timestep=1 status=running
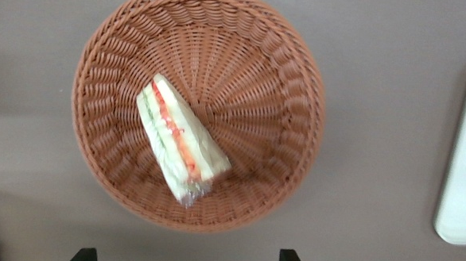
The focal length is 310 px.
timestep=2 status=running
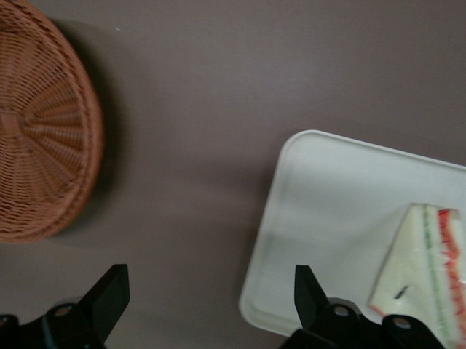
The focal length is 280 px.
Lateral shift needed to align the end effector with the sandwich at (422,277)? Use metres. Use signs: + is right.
0.209
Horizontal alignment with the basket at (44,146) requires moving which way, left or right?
left
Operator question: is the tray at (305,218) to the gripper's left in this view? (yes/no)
no
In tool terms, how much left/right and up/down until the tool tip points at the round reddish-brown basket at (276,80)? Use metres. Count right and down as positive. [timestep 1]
0.090, -0.106
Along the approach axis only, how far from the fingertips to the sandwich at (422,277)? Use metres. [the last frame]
0.118
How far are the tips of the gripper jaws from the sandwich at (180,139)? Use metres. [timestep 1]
0.174
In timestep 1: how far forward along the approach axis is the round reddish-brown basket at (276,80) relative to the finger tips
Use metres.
0.235
